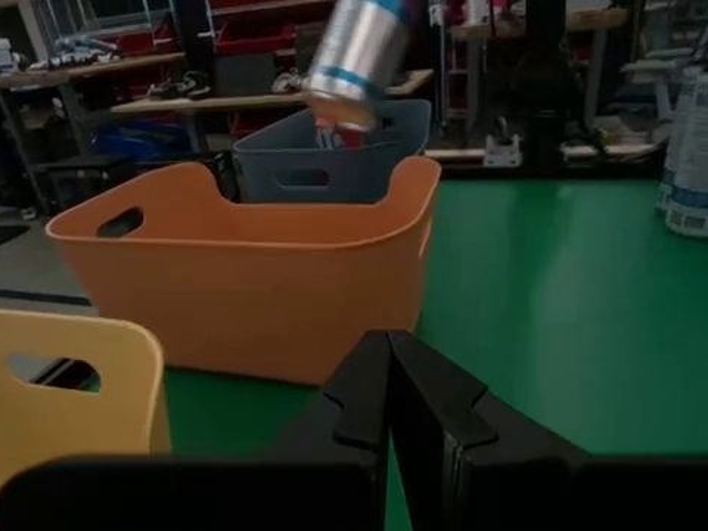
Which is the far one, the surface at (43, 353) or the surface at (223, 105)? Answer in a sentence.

Of the pair the surface at (43, 353) and the surface at (223, 105), the one farther out is the surface at (223, 105).

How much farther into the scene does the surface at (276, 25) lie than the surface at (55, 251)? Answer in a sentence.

The surface at (276, 25) sits deeper in the scene than the surface at (55, 251), by 0.51 m.

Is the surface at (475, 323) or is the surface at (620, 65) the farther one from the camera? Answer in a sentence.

Between the surface at (620, 65) and the surface at (475, 323), the one that lies farther from the camera is the surface at (620, 65).

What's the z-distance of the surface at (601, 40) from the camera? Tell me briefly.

The depth of the surface at (601, 40) is 2.38 m.

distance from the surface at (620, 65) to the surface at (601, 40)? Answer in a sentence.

In the real scene, the surface at (620, 65) and the surface at (601, 40) are separated by 0.55 m, point to point.

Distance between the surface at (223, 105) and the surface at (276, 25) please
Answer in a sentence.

The surface at (223, 105) and the surface at (276, 25) are 1.22 m apart.

